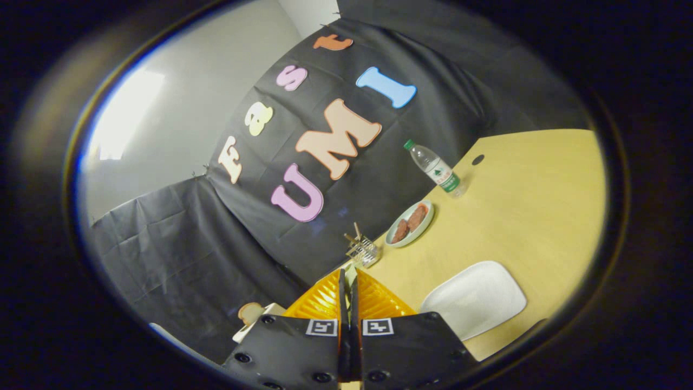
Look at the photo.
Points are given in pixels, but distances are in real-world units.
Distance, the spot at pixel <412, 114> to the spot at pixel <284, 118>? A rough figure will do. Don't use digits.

seventy-one centimetres

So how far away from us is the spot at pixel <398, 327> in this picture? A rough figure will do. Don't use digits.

six centimetres

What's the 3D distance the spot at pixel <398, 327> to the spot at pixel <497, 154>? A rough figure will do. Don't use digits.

sixty centimetres

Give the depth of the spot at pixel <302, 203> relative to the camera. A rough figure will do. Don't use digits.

ninety-eight centimetres

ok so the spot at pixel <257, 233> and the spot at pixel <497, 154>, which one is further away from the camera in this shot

the spot at pixel <257, 233>

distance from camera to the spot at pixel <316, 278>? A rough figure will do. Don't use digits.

one hundred six centimetres

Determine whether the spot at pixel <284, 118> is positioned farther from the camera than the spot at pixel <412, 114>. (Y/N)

Y

